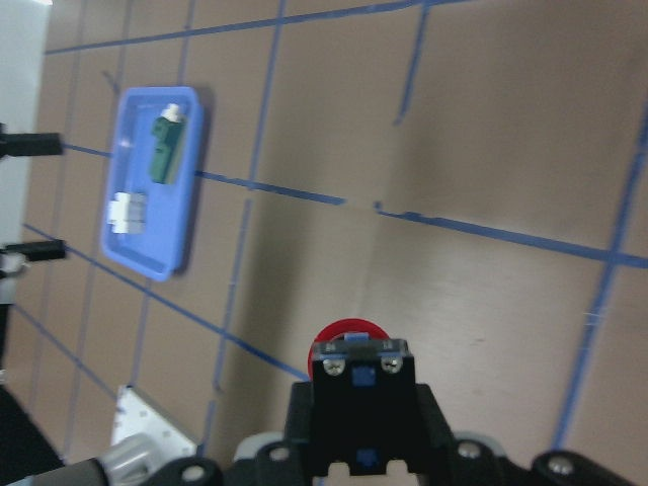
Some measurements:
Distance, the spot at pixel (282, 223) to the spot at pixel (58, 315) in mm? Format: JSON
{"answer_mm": 663}
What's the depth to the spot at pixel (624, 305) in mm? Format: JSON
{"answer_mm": 401}
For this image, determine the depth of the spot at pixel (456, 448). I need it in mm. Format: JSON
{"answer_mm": 114}
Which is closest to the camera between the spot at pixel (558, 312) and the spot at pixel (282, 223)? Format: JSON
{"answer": "spot at pixel (558, 312)"}
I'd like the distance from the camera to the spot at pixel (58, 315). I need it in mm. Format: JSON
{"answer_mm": 1008}
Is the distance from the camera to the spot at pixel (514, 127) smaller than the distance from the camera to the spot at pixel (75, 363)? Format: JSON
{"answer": true}
